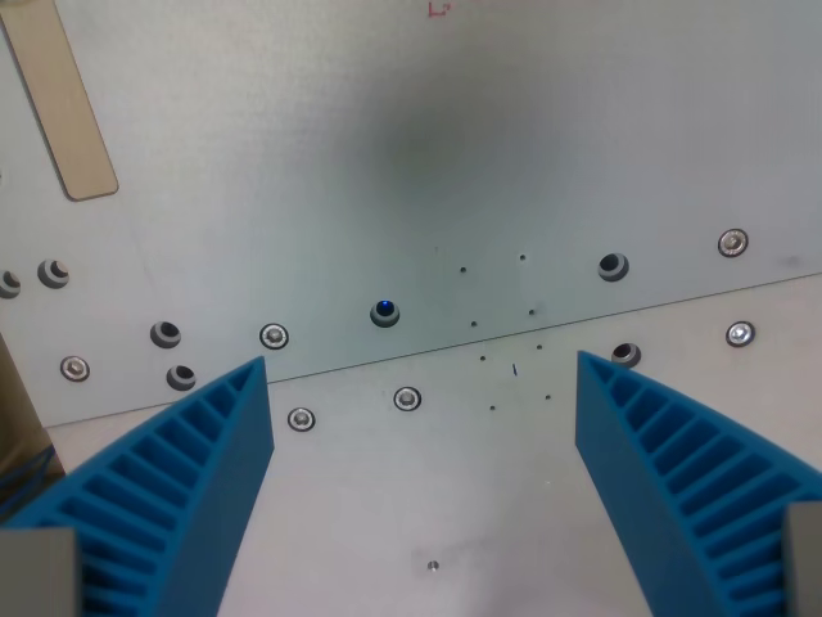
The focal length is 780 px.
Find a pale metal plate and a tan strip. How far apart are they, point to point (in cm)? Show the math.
Pale metal plate: pixel (424, 154), depth ≈ 43.7 cm
Tan strip: pixel (62, 97), depth ≈ 42.3 cm
Gap across the image ≈ 19.7 cm
Depth gap = 43.7 - 42.3 = 1.4 cm
Distance = √(gap across the image² + depth gap²) = √(19.7² + 1.4²) = 19.7 cm
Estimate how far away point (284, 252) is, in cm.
45.8
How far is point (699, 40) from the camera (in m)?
0.417
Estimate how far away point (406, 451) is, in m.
0.509
